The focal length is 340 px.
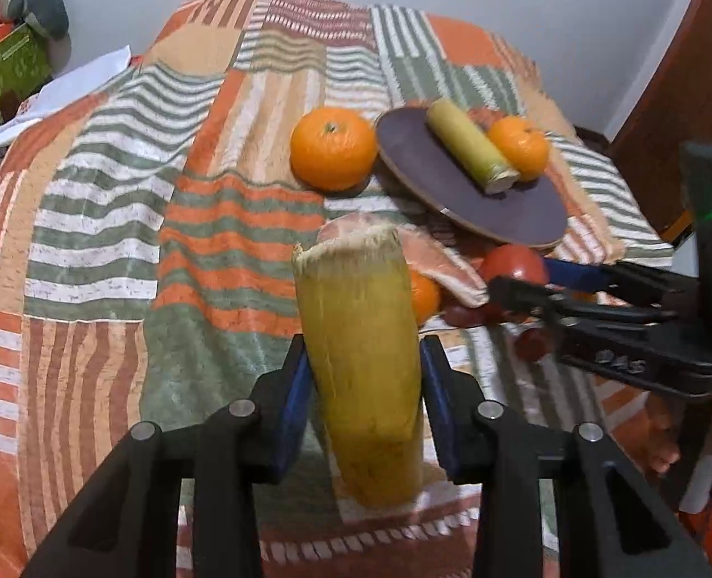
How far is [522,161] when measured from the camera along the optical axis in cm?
26.3

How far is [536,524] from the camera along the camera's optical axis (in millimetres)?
43

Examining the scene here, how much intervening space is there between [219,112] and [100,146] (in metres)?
0.11

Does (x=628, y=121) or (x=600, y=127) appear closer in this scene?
(x=628, y=121)

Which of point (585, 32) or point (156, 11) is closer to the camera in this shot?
point (156, 11)

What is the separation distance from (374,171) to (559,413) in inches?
8.66

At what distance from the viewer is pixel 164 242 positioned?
183 mm

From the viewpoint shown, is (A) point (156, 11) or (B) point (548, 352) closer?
(B) point (548, 352)

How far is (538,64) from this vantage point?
1.22 metres

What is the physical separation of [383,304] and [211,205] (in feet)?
0.54

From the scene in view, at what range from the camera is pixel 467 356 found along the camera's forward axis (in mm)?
188

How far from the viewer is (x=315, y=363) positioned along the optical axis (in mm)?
101

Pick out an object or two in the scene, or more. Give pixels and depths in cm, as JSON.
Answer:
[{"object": "upright sugarcane stick", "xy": [362, 361], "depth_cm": 9.5}]

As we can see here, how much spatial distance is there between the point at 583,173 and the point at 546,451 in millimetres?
404

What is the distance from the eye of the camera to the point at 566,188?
308 millimetres

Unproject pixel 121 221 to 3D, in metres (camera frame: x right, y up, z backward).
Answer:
(-0.149, 0.038, -0.176)

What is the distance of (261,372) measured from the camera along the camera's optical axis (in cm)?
16.3

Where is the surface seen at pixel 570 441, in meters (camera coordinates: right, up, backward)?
(0.050, -0.038, -0.063)
